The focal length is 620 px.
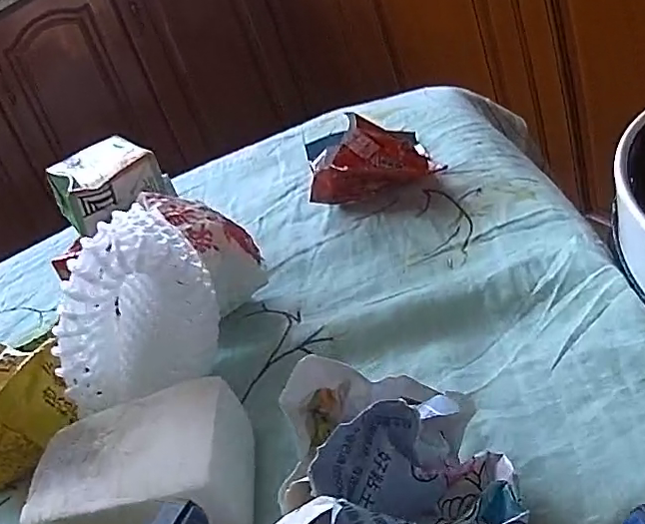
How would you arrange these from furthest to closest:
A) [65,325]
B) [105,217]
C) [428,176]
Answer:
[428,176]
[105,217]
[65,325]

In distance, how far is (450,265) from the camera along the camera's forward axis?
0.247 meters

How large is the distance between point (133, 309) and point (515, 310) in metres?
0.134

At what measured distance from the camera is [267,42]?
152.9 cm

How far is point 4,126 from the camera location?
132.1 cm

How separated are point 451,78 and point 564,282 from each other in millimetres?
848

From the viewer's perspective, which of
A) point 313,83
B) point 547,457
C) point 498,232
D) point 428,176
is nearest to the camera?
point 547,457

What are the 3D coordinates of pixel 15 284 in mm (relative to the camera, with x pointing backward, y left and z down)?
(-432, 237, 11)

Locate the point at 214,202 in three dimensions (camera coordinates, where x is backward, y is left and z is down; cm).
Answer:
(-40.2, 7.2, -4.0)

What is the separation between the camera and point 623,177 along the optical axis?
20.5 centimetres

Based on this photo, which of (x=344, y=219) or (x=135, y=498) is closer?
(x=135, y=498)

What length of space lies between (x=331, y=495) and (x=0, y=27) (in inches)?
58.42

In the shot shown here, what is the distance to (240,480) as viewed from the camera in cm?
17.6

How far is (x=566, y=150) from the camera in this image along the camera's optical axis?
82.2 centimetres

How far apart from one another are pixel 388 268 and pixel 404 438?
13.8 centimetres

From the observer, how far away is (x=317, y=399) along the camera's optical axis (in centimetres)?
15.0

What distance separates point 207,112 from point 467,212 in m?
1.363

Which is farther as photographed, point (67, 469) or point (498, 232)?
point (498, 232)

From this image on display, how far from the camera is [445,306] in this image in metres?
0.226

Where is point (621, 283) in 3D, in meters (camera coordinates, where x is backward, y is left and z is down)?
(-0.199, -0.105, 0.006)

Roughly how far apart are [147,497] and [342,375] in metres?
0.069

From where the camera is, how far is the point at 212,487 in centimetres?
16.2
